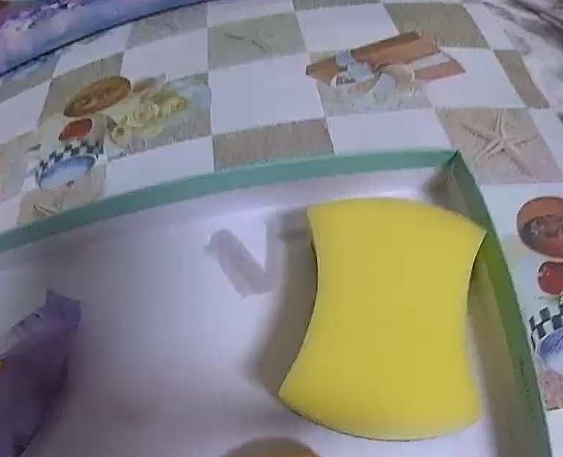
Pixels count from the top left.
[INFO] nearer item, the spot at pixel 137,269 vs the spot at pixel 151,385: the spot at pixel 151,385
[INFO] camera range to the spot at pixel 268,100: 269 mm
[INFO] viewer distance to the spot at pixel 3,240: 210 mm
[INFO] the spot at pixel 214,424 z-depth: 172 mm
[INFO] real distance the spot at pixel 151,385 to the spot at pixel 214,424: 35 mm
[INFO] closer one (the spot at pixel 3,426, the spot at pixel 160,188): the spot at pixel 3,426
